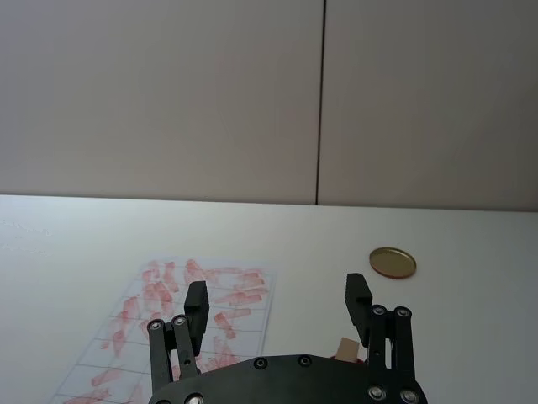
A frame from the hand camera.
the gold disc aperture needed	6.5 cm.
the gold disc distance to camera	48.2 cm.
